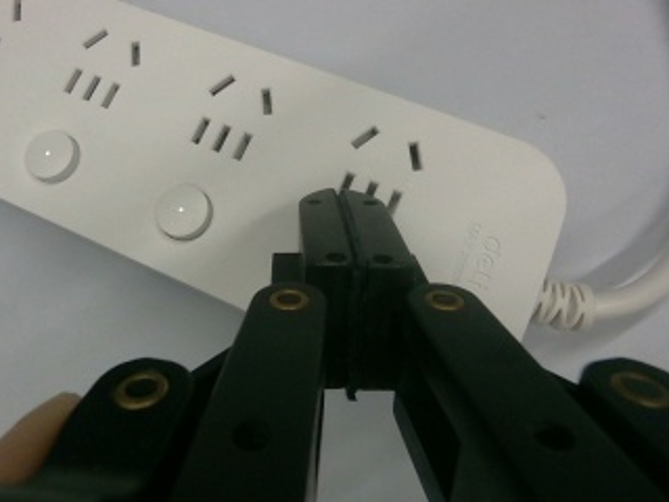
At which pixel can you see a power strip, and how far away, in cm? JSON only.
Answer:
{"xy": [122, 157], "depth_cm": 12.1}

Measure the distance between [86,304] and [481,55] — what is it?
15.9 centimetres

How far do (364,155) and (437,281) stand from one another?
0.123 ft

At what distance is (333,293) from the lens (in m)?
0.080

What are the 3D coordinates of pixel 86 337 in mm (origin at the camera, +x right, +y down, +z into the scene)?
(-81, 28, 141)

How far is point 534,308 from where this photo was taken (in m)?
0.111

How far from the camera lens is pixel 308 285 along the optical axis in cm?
7.3

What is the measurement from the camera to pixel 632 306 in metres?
0.124

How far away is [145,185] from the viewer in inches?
4.70

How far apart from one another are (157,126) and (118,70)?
0.023 m

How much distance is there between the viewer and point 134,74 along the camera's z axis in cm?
12.7

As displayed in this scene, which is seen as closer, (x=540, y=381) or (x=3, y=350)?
(x=540, y=381)

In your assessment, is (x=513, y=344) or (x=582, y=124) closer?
(x=513, y=344)

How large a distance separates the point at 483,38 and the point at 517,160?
67mm

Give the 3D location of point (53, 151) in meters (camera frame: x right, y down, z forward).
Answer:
(-0.078, -0.028, 0.120)

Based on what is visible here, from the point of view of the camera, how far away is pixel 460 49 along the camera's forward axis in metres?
0.161

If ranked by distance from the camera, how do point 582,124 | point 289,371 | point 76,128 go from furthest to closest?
point 582,124 → point 76,128 → point 289,371

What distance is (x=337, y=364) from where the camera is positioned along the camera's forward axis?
85mm
